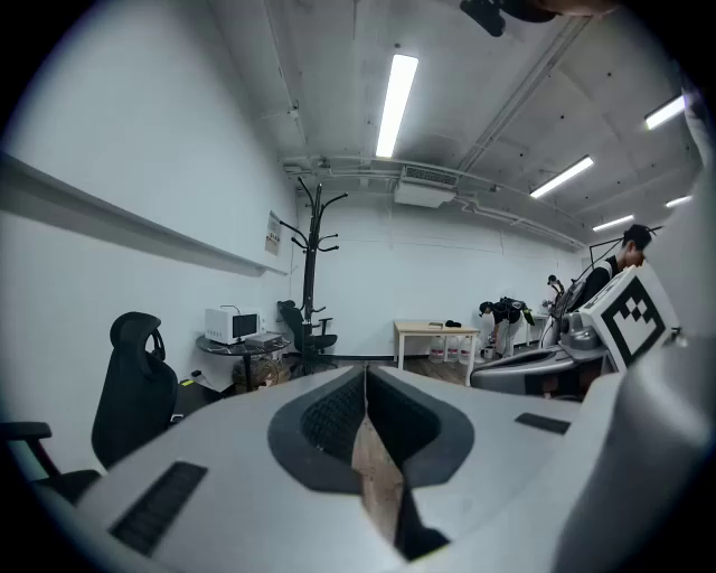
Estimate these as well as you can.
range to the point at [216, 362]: 49 inches
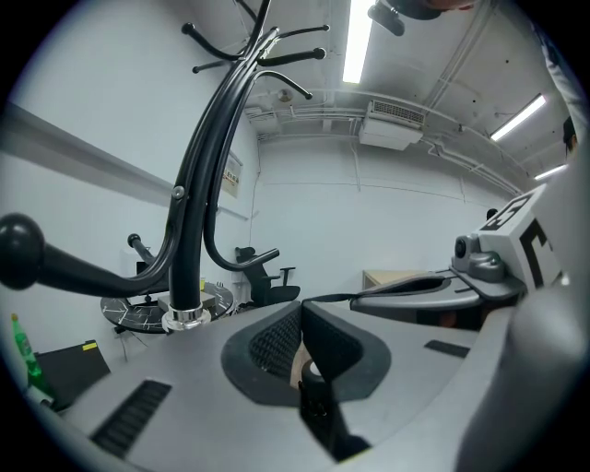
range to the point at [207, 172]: 5 inches
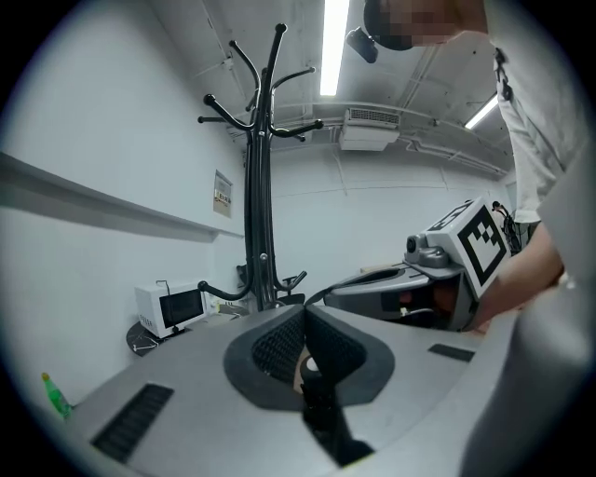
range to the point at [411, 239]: 6 inches
